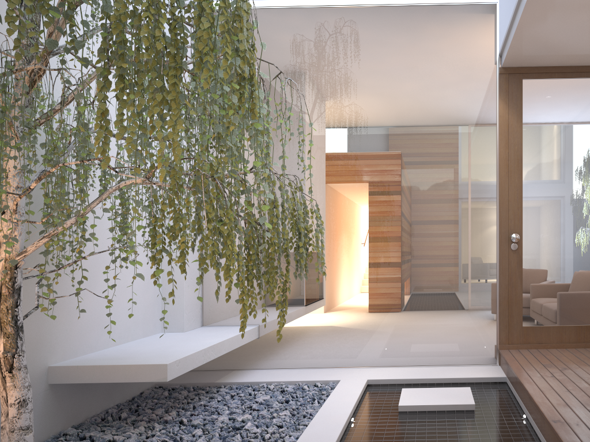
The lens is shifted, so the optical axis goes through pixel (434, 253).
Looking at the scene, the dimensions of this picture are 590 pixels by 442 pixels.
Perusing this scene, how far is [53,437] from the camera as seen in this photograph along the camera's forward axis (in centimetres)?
280

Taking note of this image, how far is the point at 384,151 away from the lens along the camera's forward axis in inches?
166

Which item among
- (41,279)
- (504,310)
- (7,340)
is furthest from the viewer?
(504,310)

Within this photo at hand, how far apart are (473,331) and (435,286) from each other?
52 centimetres

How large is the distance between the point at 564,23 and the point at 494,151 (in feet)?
3.75

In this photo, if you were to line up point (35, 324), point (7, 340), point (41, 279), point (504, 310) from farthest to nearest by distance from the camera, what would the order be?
point (504, 310), point (35, 324), point (41, 279), point (7, 340)

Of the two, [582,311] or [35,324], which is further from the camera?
[582,311]

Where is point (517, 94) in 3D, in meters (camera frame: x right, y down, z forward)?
(0.72, -1.39, 4.22)

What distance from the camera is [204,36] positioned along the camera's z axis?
4.41ft

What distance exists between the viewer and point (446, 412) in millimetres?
3157

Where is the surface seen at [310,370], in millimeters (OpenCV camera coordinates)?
(-1015, 1006, 4156)

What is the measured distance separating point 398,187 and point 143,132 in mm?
2660

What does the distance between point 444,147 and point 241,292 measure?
257 cm

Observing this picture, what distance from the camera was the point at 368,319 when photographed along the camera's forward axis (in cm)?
422

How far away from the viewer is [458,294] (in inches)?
166

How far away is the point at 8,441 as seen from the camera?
1.88m

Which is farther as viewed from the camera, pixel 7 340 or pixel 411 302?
pixel 411 302

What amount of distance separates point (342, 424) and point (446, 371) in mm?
1377

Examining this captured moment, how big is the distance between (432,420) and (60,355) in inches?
88.7

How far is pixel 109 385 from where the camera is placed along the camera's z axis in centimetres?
330

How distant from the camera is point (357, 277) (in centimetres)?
423

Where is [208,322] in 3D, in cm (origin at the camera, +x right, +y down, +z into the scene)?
(-193, 60, 423)

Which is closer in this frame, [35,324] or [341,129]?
[35,324]
